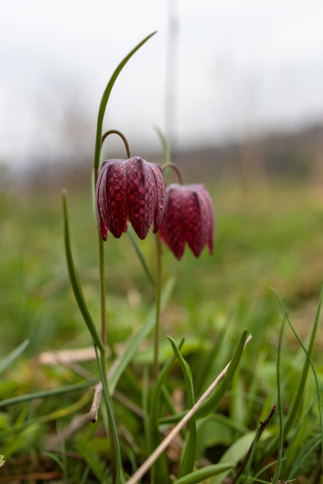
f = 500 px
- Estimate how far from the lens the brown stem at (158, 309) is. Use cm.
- 27.3 centimetres.
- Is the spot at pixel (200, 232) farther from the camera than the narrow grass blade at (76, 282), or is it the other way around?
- The spot at pixel (200, 232).
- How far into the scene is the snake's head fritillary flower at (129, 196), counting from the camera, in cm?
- 23.7 centimetres.
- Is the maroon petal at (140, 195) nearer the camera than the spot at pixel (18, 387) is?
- Yep.
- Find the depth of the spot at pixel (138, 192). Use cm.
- 23.6 centimetres.
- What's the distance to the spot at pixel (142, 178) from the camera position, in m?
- 0.236 metres.
